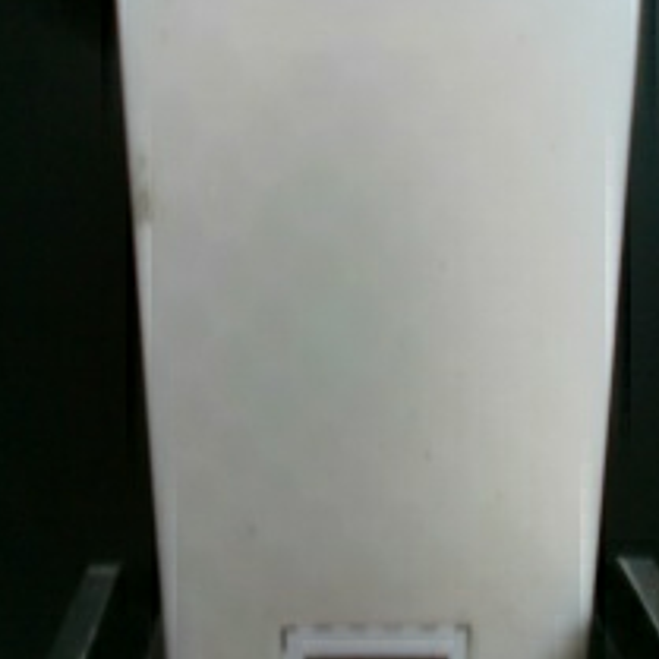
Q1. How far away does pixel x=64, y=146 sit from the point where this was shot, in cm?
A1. 21.3 cm

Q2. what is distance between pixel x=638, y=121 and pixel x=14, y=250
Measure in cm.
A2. 30.1 cm

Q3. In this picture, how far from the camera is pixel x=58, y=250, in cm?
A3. 21.8 cm

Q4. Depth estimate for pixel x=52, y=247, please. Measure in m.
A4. 0.217 m

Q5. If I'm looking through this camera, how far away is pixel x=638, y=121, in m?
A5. 0.258 m

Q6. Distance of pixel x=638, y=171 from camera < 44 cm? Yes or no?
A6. yes

